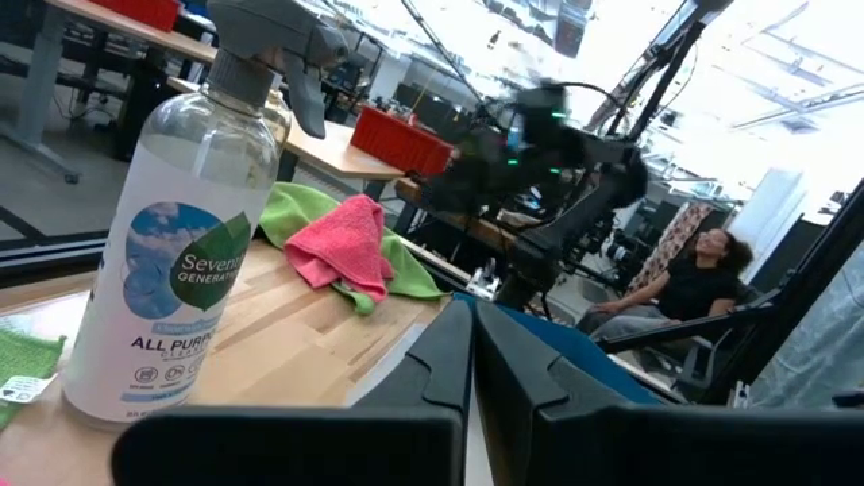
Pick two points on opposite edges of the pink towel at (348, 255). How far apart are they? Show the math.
Actual span ~ 14.8 cm
Edge pixels: (322, 217), (379, 301)
Span in pixels = sqrt((379 - 322)**2 + (301 - 217)**2) = 102 px
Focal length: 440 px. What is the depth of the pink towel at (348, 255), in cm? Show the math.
Depth = focal length * actual span / span in pixels = 440 * 14.8 / 102 = 63.8 cm
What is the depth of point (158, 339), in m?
0.250
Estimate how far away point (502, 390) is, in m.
0.076
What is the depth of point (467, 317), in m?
0.091
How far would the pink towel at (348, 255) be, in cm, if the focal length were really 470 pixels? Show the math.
Depth = focal length * actual span / span in pixels = 470 * 14.8 / 102 = 68.2 cm
